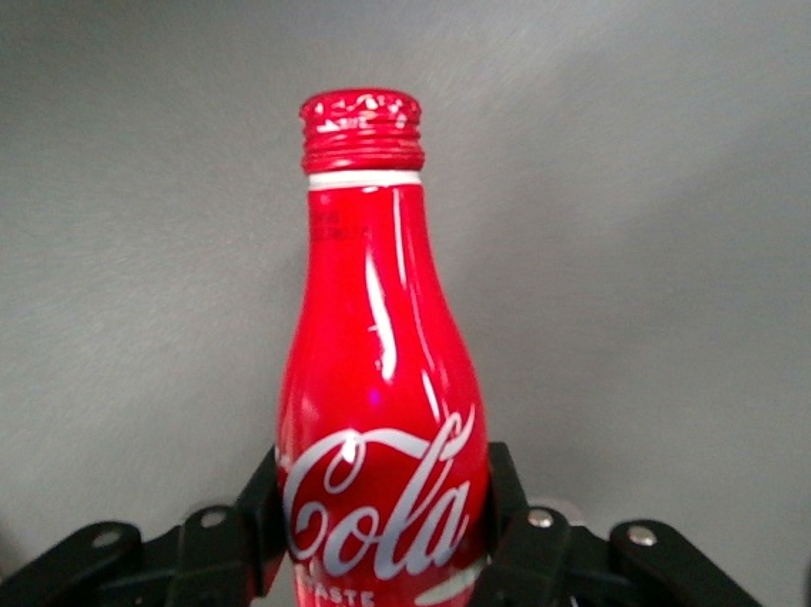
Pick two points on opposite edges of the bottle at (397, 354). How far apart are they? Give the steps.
Physical size: about 4.0 cm
Edges: (290, 354), (466, 354)
Apparent size = 466 - 290 = 176 px
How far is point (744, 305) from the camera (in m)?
0.24
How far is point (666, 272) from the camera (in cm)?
23.9
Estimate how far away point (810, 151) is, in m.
0.24
